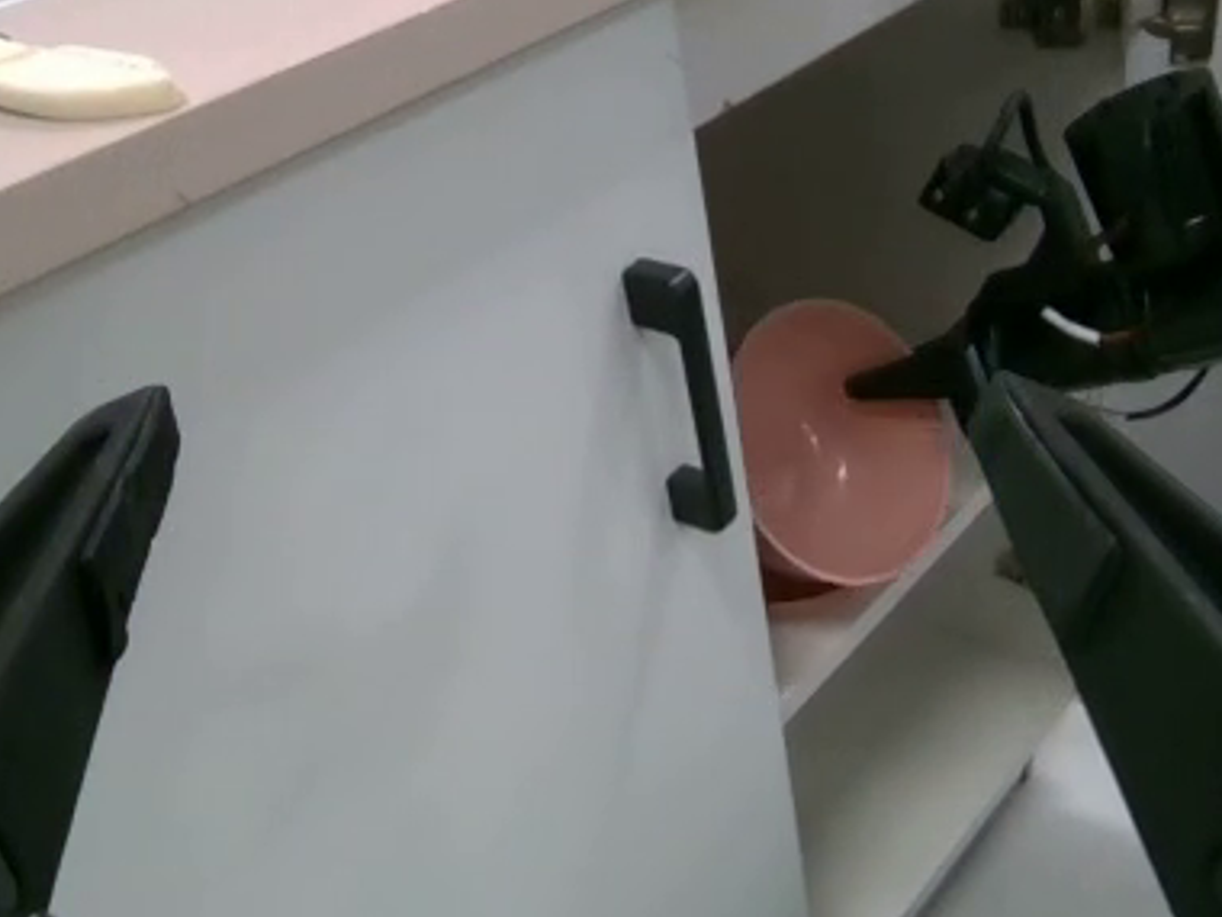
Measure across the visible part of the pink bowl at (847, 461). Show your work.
Physical size ~ 15.1 cm
Edges: (824, 301), (865, 584)
Apparent size = sqrt((865 - 824)**2 + (584 - 301)**2) = 286 px
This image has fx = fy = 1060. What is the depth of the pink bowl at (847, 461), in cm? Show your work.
Depth = focal length * physical size / apparent size = 1060 * 15.1 / 286 = 56.0 cm
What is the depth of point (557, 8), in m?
0.279
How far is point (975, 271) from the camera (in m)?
0.711
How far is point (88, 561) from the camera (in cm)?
9.6
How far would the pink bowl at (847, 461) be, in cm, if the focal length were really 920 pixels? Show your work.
Depth = focal length * physical size / apparent size = 920 * 15.1 / 286 = 48.6 cm
